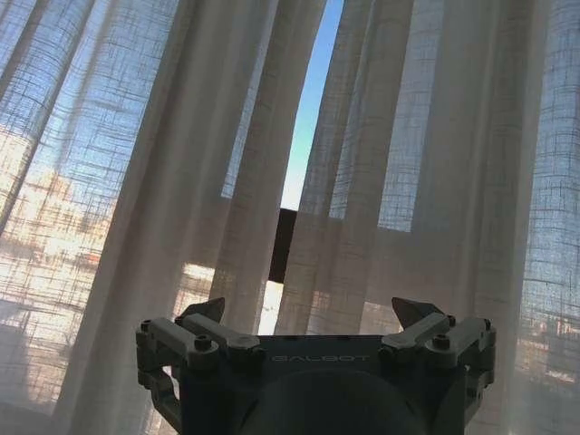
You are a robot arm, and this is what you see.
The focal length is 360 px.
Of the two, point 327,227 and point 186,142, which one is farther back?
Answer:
Point 186,142
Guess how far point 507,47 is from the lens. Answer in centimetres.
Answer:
263 centimetres
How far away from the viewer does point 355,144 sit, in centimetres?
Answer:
260 centimetres
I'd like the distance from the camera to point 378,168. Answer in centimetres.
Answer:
249 centimetres
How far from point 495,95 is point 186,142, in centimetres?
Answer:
240 centimetres
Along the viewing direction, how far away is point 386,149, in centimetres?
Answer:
250 centimetres
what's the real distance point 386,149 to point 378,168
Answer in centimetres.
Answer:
14 centimetres
